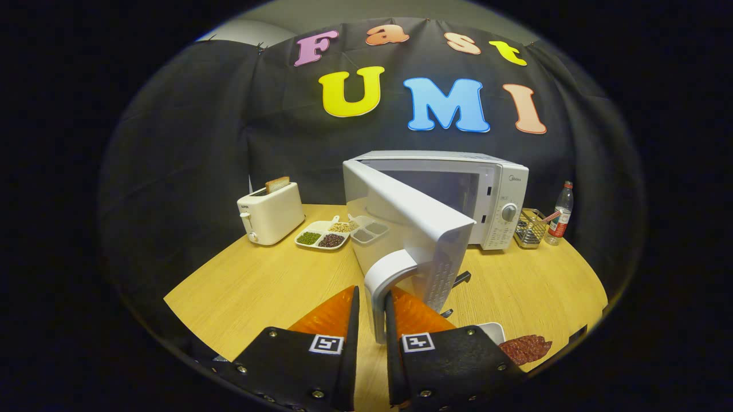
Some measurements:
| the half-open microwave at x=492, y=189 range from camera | 351mm |
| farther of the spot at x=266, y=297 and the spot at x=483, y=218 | the spot at x=483, y=218 |
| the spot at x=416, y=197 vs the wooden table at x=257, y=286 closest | the spot at x=416, y=197 |
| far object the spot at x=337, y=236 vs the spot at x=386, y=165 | the spot at x=337, y=236 |
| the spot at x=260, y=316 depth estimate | 255mm |
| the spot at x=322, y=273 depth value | 395mm |
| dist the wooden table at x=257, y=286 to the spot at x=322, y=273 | 159mm |
